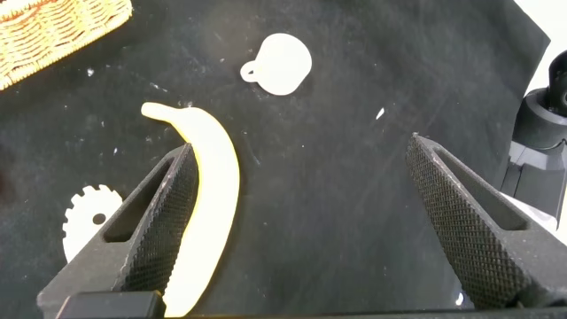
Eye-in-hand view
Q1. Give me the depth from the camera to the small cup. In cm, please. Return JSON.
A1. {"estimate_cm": 28.8}

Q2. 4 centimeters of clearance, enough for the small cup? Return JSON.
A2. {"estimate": false}

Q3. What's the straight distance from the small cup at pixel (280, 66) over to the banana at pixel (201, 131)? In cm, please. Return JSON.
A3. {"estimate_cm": 10.5}

